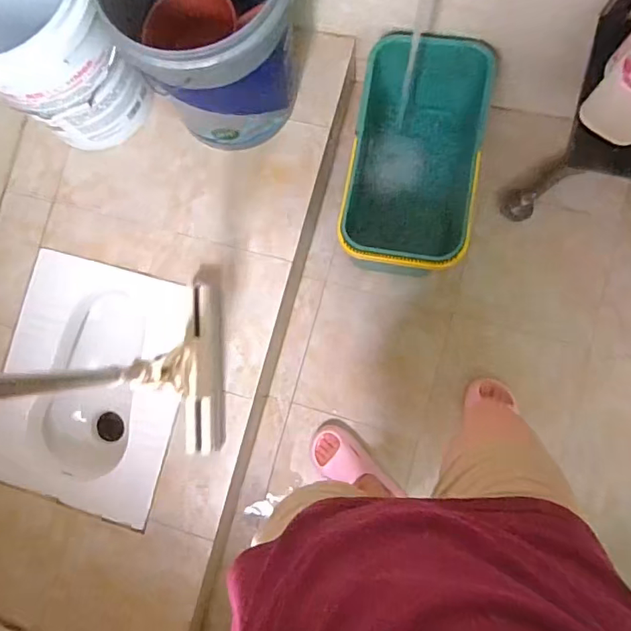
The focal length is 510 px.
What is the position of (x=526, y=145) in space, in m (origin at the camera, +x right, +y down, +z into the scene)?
(0.442, -0.360, 1.130)

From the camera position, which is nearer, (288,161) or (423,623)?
(423,623)

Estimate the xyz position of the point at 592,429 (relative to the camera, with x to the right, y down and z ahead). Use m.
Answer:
(0.595, 0.248, 1.151)

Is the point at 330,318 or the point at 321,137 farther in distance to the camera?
the point at 330,318

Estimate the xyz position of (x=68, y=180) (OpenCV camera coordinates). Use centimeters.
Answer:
(-54.6, -29.9, 108.8)

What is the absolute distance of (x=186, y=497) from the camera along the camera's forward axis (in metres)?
0.991

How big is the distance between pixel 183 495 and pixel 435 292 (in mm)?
697

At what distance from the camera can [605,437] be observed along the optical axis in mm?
1143

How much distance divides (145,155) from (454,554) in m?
1.043

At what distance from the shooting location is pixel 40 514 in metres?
0.991

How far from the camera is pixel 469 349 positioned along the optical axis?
1.209m

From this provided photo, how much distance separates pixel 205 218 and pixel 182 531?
0.653 m

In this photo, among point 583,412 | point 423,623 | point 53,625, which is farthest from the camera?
point 583,412

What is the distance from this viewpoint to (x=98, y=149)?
1.088 metres

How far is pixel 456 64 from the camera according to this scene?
107.4 cm

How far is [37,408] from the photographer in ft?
3.542

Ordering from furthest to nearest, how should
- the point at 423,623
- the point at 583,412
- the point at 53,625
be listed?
the point at 583,412
the point at 53,625
the point at 423,623

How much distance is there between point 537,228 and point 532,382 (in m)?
0.346

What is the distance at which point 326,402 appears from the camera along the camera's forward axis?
117.7 centimetres

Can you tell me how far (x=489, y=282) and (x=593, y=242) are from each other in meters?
0.236

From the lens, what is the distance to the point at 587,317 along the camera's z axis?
1.189 metres

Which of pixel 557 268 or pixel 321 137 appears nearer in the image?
pixel 321 137

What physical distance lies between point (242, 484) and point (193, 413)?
0.965 feet
